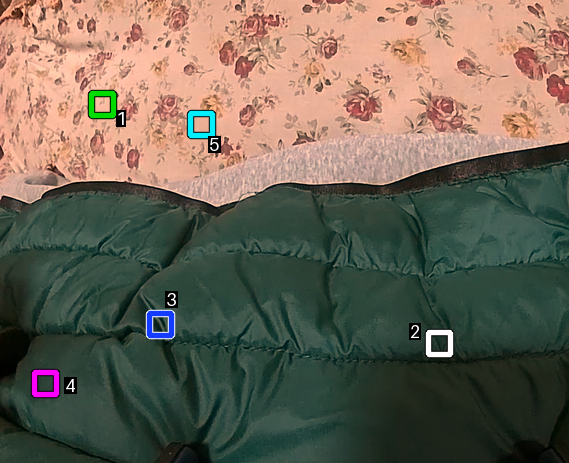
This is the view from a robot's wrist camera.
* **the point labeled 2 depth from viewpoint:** 0.116 m
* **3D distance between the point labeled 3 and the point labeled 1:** 0.391 m
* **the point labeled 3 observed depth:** 0.130 m
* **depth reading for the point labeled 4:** 0.124 m
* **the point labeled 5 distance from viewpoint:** 0.363 m
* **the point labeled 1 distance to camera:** 0.431 m
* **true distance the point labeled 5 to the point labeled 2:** 0.305 m
